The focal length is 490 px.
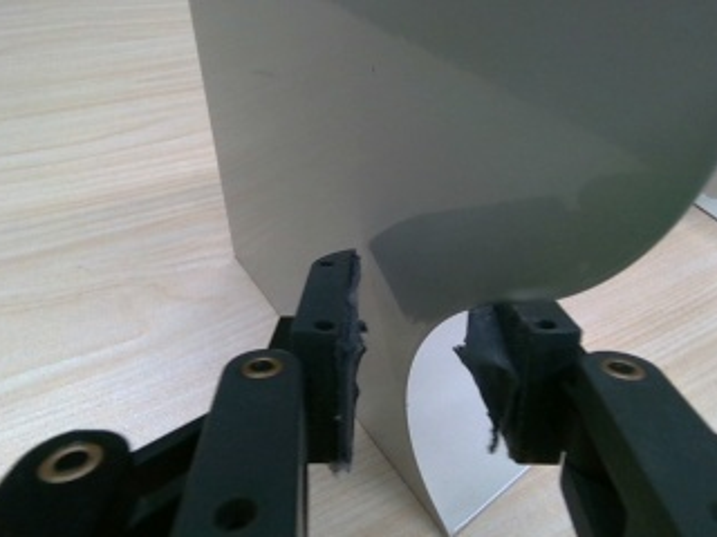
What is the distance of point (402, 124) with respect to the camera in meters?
0.08

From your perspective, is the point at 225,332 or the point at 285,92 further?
the point at 225,332

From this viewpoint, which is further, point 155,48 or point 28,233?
point 155,48

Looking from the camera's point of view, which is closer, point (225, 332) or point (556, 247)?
point (556, 247)

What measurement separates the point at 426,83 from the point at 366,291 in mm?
53

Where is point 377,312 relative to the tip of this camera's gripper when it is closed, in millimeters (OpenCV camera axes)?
(-9, 3, 1)

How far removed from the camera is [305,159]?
11.7 cm

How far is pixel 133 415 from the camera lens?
0.16 metres

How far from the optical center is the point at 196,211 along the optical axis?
0.757 ft

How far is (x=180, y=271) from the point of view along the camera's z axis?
8.11 inches

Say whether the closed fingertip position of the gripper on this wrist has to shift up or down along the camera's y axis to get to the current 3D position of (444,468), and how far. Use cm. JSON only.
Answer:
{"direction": "down", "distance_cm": 5.8}

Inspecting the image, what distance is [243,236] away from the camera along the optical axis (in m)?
0.19

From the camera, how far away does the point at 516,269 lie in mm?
76

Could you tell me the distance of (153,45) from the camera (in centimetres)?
34.2

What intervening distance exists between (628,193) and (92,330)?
18.5 cm

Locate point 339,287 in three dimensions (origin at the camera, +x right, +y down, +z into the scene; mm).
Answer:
(-3, 4, 90)

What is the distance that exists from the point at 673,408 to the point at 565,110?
0.04 m

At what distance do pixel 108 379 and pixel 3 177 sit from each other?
136 millimetres

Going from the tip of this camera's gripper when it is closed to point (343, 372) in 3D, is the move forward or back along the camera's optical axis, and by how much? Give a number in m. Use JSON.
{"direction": "back", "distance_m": 0.035}

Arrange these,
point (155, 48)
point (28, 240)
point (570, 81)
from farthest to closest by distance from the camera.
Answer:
point (155, 48) → point (28, 240) → point (570, 81)

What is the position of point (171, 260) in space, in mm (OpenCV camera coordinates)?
(-79, -3, 209)

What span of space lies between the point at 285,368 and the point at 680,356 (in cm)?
18.7

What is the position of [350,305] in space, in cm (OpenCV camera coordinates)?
(-0.1, 0.7, 8.9)

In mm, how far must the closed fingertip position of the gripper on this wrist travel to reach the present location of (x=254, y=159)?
74

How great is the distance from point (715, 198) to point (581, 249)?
0.27 meters

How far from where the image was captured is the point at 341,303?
0.08m

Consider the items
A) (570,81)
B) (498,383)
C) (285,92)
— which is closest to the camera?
(570,81)
